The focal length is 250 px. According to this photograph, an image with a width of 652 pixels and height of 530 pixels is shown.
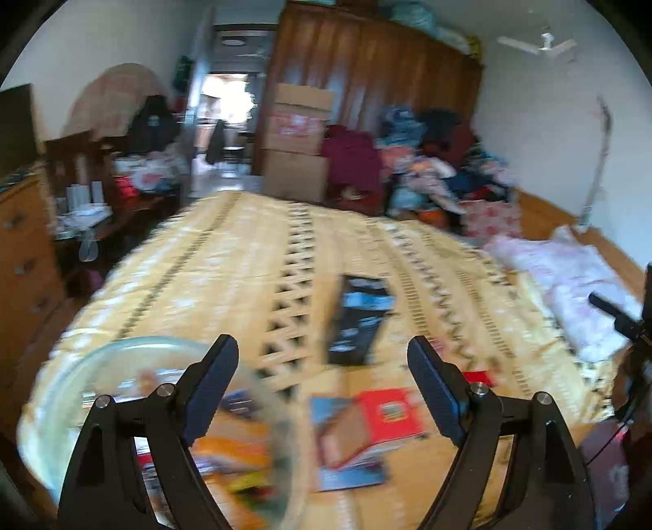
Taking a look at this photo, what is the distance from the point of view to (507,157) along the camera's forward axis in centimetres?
141.5

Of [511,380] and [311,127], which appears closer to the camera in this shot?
[511,380]

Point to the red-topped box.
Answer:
(391, 412)

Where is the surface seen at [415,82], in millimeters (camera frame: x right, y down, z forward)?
(787, -1646, 1614)

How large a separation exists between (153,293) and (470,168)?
6.436 ft

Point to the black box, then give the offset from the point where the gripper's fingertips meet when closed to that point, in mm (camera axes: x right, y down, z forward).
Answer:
[359,322], offset (66, 62, 337)

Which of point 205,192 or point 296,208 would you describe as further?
point 205,192

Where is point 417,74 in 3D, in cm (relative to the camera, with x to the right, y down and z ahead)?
(80.9, -172.5, 157.2)

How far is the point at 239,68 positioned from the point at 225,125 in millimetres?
1109

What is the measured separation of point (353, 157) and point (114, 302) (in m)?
1.591

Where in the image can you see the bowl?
(73,367)

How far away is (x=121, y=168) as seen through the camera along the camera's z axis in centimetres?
117.0

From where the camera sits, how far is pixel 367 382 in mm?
479

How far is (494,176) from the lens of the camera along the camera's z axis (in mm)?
1400

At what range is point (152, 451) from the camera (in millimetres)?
42

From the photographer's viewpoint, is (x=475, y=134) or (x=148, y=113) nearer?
(x=148, y=113)

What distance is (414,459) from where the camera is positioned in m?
0.337

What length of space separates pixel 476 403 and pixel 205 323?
542 millimetres

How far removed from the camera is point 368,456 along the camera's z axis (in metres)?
0.266

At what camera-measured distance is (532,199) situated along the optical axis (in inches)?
46.76
